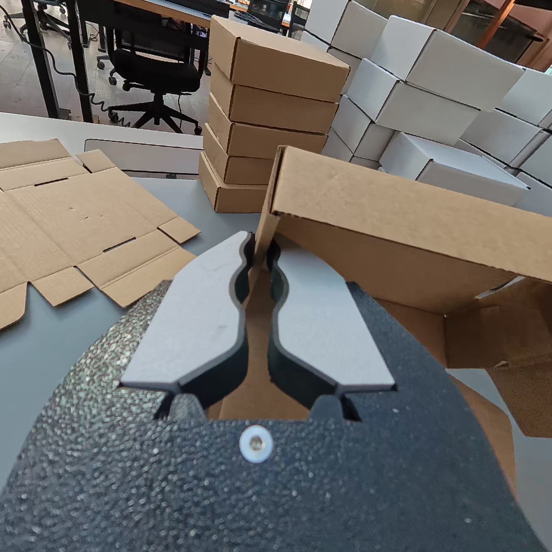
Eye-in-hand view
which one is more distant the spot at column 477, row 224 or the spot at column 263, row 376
spot at column 263, row 376
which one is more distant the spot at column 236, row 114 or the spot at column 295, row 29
spot at column 295, row 29
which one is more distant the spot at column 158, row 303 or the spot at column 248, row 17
spot at column 248, row 17
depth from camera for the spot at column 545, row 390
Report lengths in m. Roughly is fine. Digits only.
0.17
